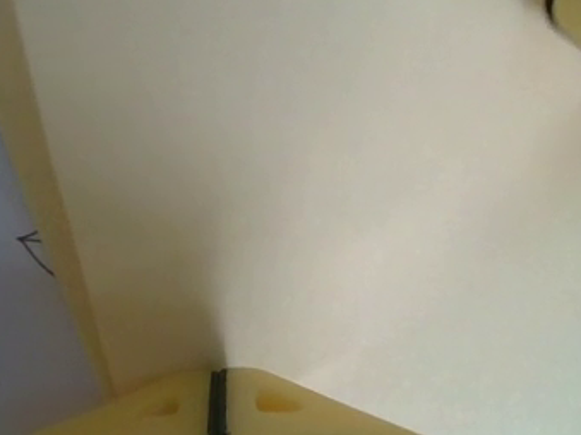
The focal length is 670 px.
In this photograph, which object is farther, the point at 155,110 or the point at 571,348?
the point at 571,348

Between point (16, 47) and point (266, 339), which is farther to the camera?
point (266, 339)

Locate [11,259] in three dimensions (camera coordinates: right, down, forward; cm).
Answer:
(-3.2, 0.5, 7.4)

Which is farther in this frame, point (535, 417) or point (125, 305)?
point (535, 417)

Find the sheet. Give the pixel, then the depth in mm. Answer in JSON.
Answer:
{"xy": [335, 137], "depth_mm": 94}

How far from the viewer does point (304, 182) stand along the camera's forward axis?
0.09 meters

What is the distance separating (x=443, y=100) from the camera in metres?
0.10

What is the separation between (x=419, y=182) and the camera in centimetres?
10.5

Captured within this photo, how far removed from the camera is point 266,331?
98mm

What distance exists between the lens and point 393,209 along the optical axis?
0.341 feet

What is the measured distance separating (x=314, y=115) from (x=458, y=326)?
0.05 meters

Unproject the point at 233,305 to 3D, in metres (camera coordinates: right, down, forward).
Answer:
(-0.008, 0.012, 0.093)

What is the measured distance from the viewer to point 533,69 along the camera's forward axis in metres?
0.11

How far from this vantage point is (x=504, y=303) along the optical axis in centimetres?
12.7

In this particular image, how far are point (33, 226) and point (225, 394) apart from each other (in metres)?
0.03

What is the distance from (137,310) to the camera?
8.6cm

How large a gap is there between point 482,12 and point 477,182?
0.089 ft

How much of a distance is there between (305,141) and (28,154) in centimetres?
3.7
